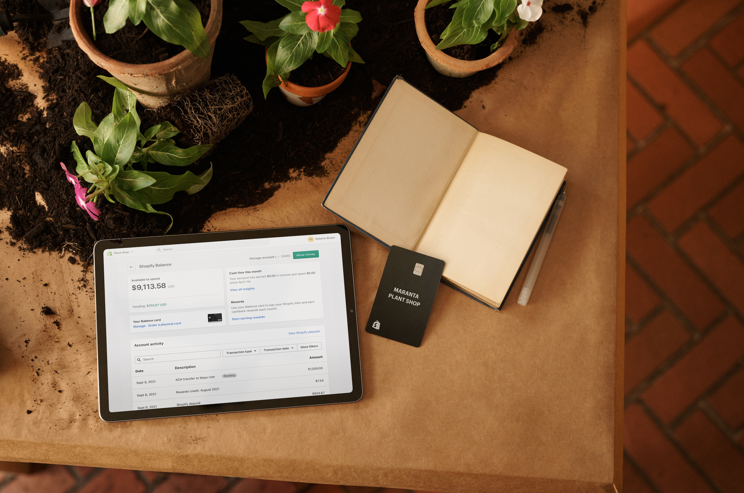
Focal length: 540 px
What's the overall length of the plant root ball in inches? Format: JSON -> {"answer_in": 3.2}
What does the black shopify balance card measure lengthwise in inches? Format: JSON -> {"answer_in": 3.4}
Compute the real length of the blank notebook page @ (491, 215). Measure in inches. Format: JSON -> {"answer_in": 5.6}
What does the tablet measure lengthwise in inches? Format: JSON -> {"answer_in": 9.6}
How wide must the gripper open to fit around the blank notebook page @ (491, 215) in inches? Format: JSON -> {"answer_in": 3.7}
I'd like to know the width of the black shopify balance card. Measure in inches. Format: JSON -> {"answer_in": 2.2}
